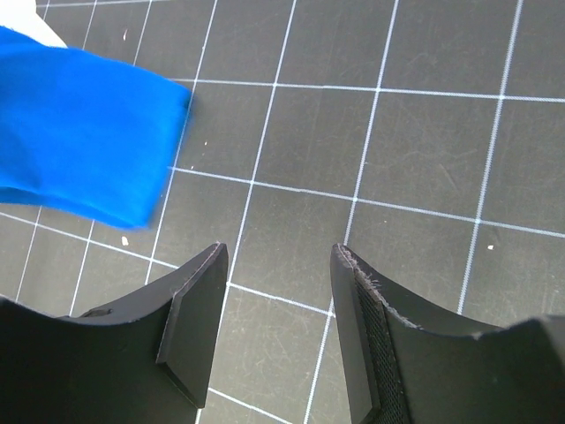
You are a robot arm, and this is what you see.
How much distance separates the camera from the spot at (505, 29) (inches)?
11.7 in.
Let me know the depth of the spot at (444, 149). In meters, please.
0.302 m.
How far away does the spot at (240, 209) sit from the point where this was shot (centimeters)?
36.5 cm.
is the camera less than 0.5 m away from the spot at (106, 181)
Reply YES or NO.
YES.
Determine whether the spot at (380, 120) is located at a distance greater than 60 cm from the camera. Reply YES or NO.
NO.
